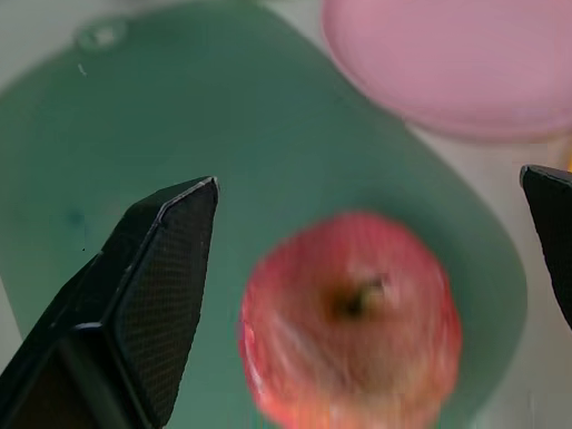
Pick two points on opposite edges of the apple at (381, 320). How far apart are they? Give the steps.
Actual size ~ 7.3 cm
Endpoints: (240, 320), (459, 320)
Apparent size = 459 - 240 = 219 px
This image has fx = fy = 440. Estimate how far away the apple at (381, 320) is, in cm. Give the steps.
Depth = focal length * actual size / apparent size = 440 * 7.3 / 219 = 14.7 cm
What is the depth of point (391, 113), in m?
0.260
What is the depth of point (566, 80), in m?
0.257
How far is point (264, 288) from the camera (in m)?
0.149
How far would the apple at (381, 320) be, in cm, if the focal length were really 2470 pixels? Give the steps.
Depth = focal length * actual size / apparent size = 2470 * 7.3 / 219 = 82.3 cm
